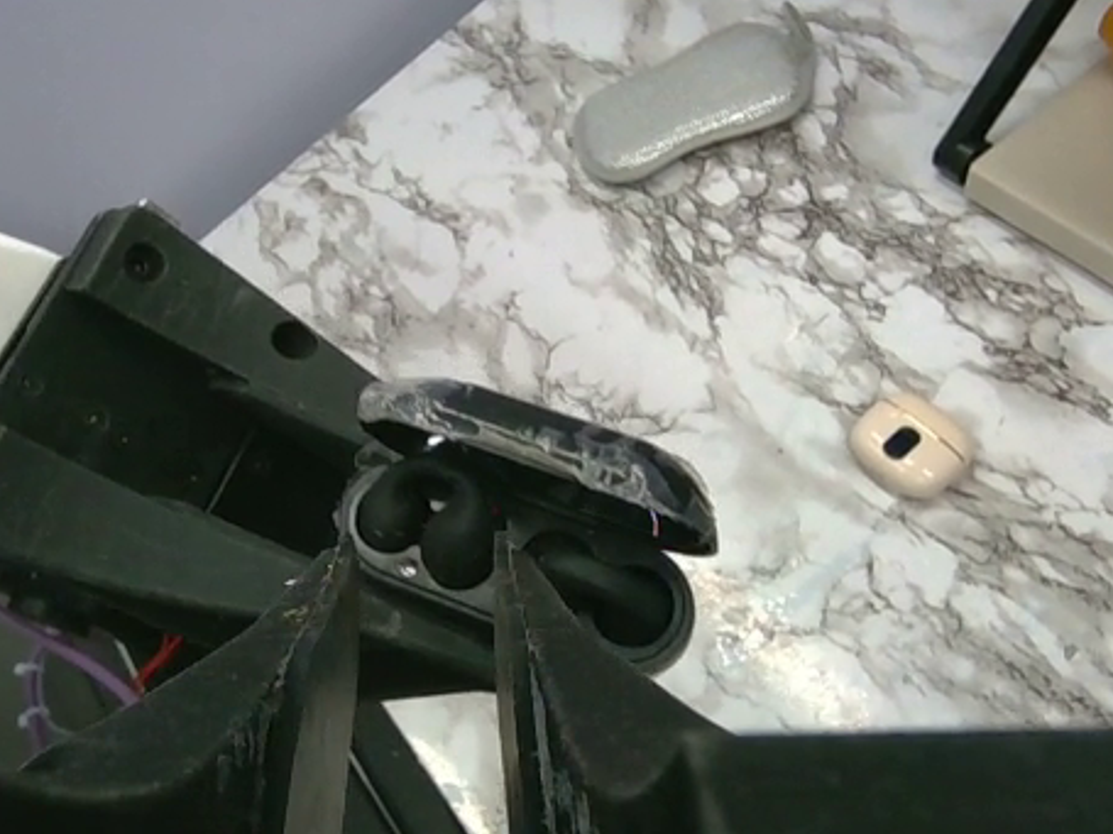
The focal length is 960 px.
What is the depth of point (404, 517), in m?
0.179
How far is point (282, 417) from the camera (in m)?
0.197
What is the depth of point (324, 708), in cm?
10.9
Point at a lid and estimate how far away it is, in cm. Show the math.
Position in the image: (639, 487)
Edges: (365, 389), (712, 516)
Span in the image = √((712 - 365)² + (516 - 389)²) = 370 px
True span ≈ 6.8 cm
Depth = focal length · true span / span in the image = 960 · 6.8 / 370 = 17.6 cm
